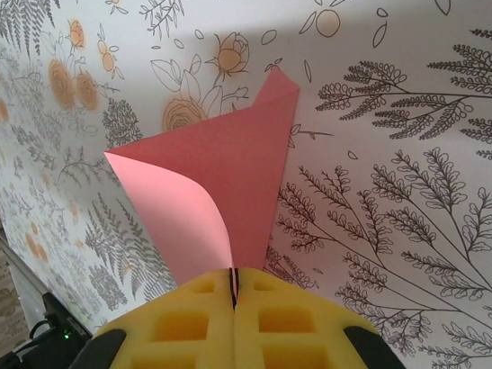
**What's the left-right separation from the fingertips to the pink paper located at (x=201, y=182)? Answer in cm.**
left by 1.0 centimeters

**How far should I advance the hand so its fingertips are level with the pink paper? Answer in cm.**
roughly 3.8 centimeters

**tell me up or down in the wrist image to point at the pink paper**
up

